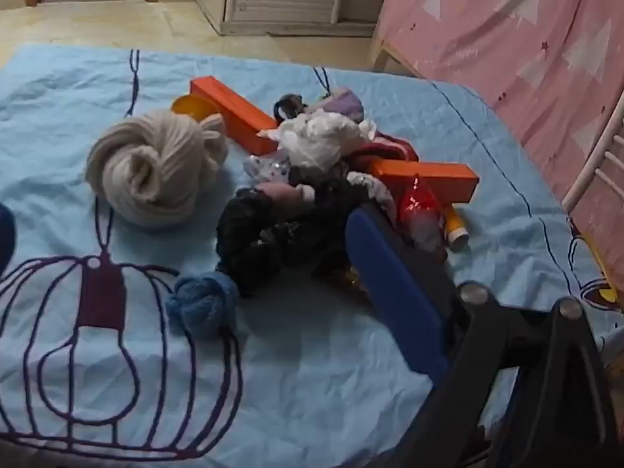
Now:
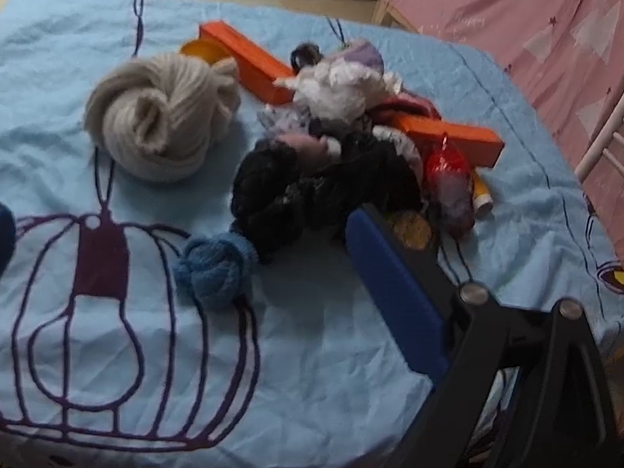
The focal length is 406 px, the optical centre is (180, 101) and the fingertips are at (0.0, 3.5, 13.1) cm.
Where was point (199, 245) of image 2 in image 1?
[187, 282]
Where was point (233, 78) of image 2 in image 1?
[220, 132]
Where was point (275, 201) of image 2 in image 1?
[251, 244]
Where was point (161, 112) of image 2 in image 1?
[152, 167]
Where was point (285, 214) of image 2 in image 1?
[263, 256]
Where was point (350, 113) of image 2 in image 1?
[326, 161]
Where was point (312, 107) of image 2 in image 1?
[292, 157]
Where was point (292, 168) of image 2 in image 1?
[270, 214]
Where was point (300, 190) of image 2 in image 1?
[274, 234]
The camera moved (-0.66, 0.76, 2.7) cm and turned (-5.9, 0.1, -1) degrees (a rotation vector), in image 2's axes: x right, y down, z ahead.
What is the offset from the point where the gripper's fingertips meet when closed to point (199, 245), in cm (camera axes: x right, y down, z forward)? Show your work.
Same point in image 1: (187, 282)
Lens distortion: significant, but it mostly cancels in the depth
Without the rotation = (187, 282) rotated by (5.9, -0.1, 1) degrees = (183, 234)
Parallax in x = 183 - 199 = -16 px
Pixels from centre = 183 - 180 = 3 px
Depth = (focal length · move right - pixels from centre · move ahead) / parallax = (406 · (-0.66) - 3 · 2.7) / (-16) = (-267.96 - 8.1) / (-16) = -276.06 / (-16) = 17.3 cm
Right of the camera ≈ 0.9 cm
Down from the camera ≈ 6.4 cm
Offset = (right, down, depth) - fingertips = (0.9, 6.4, 17.3) - (0.0, 3.5, 13.1) = (0.9, 2.9, 4.2) cm
Would closing now pinch that exact spot? no
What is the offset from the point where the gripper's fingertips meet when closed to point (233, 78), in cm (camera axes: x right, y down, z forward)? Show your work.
Same point in image 1: (220, 132)
Lens distortion: small
Without the rotation = (220, 132) rotated by (5.9, -0.1, 1) degrees = (219, 91)
Parallax in x = 219 - 233 = -14 px
Pixels from centre = 219 - 180 = 39 px
Depth = (focal length · move right - pixels from centre · move ahead) / parallax = (406 · (-0.66) - 39 · 2.7) / (-14) = (-267.96 - 105.3) / (-14) = -373.26 / (-14) = 26.7 cm
Right of the camera = (x - centre x) · depth / focal length = (233 - 180) · 26.7 / 406 = 3.5 cm
Down from the camera = (y - centre y) · depth / focal length = (78 - 101) · 26.7 / 406 = -1.5 cm
Offset = (right, down, depth) - fingertips = (3.5, -1.5, 26.7) - (0.0, 3.5, 13.1) = (3.5, -5.0, 13.6) cm
Would closing now pinch that exact spot? no
